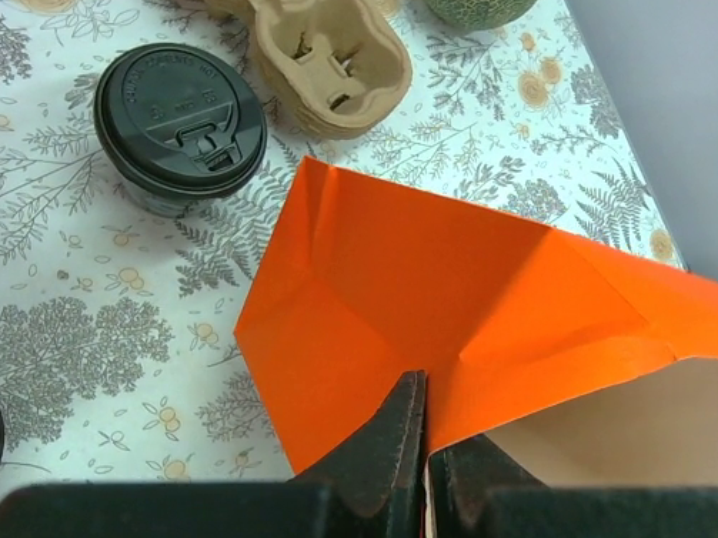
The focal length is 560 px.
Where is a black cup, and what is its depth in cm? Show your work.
Pixel: (180, 126)
Endpoints: (112, 161), (246, 84)
Span in pixels = √((246 - 112)² + (161 - 84)²) = 155 px
Real span ≈ 8.5 cm
Distance = focal length · real span / span in pixels = 560 · 8.5 / 155 = 30.7 cm
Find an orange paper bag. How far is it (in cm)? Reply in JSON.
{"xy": [383, 280], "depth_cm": 17.6}
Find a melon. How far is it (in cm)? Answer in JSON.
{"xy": [468, 0], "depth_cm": 46.9}
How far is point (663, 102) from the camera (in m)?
0.651
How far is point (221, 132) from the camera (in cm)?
31.1
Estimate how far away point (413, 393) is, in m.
0.124
